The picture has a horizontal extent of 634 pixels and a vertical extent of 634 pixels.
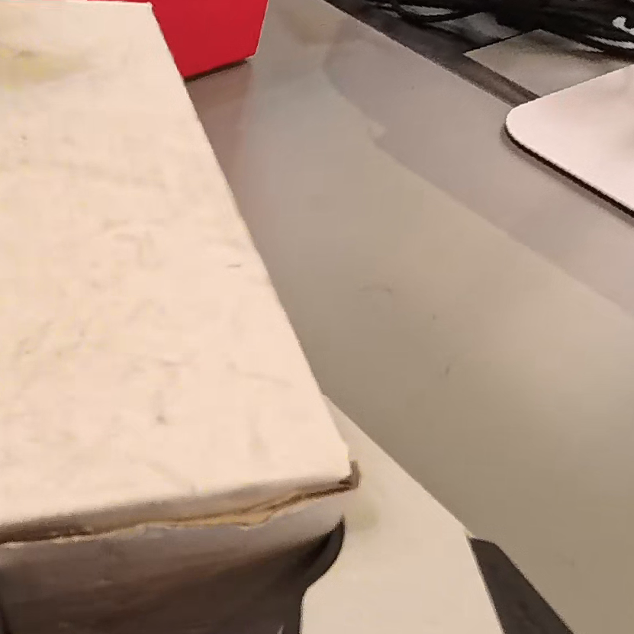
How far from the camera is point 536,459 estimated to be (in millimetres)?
233

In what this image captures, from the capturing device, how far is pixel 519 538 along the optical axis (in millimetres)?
207

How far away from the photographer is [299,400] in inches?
3.58

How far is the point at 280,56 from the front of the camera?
0.428 m

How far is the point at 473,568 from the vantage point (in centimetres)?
8.8
